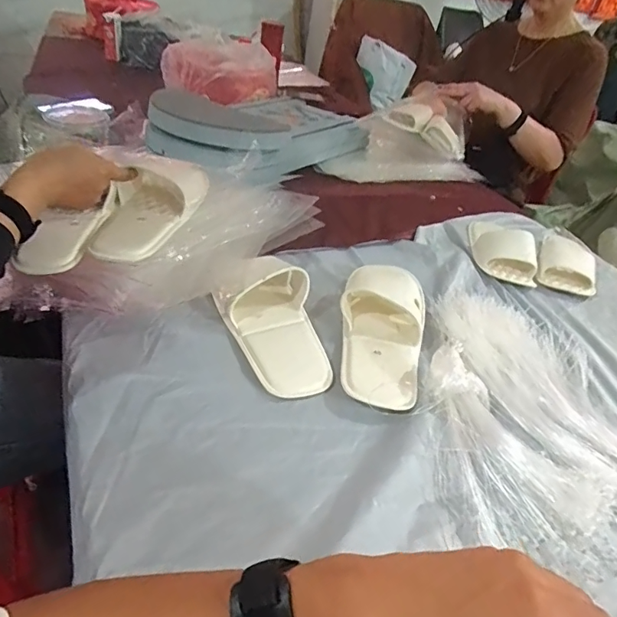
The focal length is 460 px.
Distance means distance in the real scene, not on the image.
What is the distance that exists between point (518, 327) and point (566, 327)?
3.91 inches

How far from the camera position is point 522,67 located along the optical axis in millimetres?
1282

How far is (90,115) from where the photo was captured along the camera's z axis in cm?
101.2

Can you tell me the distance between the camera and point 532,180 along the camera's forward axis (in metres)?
1.359

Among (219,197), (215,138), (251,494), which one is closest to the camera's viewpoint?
(251,494)

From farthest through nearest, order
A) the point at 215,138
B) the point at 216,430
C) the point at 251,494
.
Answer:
the point at 215,138
the point at 216,430
the point at 251,494

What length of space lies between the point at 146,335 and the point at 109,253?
0.106 m

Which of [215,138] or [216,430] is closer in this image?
[216,430]

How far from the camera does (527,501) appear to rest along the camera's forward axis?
440 mm

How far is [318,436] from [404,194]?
684 mm

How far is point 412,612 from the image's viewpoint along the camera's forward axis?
0.244 m

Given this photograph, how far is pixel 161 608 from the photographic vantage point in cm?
27.8

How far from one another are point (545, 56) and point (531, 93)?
10.8 cm

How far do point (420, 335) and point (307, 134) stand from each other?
614mm

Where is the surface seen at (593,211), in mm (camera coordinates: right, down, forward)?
(857, -291, 1396)

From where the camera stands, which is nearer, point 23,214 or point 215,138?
point 23,214

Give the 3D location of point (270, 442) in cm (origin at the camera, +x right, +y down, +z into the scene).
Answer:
(-3.8, 13.6, 47.0)

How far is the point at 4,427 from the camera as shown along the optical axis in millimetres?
559

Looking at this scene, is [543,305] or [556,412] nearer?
[556,412]

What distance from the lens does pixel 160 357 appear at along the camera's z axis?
1.785 ft

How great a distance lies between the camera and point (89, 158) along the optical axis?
54.7 cm

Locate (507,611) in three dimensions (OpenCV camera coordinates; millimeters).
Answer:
(103, 156, 240)

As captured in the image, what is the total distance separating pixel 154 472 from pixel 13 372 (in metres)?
0.321
